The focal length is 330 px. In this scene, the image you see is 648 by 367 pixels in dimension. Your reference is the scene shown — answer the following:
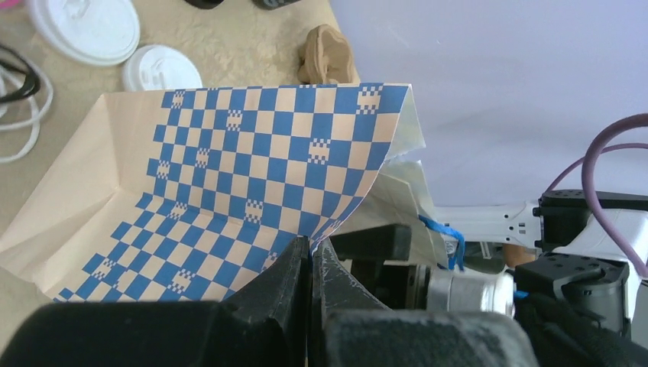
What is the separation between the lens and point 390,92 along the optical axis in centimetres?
14.3

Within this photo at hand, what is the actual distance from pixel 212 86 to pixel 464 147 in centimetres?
58.4

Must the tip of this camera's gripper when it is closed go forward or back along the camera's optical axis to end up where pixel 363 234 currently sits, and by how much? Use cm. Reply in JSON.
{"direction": "forward", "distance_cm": 6.0}

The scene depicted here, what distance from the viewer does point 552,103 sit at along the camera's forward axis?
0.623 meters

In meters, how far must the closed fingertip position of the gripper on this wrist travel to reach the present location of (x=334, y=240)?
0.079

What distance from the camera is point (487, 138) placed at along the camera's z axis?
2.410ft

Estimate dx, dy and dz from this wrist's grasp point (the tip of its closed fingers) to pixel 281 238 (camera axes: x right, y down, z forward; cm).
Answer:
(-1.7, 0.2, 2.3)

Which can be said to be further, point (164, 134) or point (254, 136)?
point (164, 134)

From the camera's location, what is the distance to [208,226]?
19.7cm

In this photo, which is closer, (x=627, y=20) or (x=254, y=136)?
(x=254, y=136)

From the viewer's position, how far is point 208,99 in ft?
0.637

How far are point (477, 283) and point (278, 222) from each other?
0.099 meters

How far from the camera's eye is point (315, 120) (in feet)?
0.528

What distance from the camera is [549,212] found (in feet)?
1.461

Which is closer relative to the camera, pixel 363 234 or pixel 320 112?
pixel 320 112

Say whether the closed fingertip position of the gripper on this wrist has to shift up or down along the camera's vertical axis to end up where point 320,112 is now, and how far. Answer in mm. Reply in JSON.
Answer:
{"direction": "up", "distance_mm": 61}

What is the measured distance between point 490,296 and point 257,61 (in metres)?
0.483

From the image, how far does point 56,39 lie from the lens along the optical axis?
0.299 meters

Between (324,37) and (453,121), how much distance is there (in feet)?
1.199

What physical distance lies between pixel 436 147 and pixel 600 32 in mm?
370

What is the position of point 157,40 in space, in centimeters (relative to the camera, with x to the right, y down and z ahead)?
(-20.5, -17.4, 39.0)

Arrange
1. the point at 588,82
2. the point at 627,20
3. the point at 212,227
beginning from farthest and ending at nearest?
the point at 588,82, the point at 627,20, the point at 212,227

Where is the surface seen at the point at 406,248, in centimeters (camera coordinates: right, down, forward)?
(4.4, 3.6, 18.8)

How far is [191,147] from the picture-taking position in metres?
0.204

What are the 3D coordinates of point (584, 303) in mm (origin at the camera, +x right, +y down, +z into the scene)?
(179, 81, 227)

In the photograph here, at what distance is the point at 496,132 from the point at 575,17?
0.811 feet

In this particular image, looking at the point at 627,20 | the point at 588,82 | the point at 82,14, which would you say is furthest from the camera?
the point at 588,82
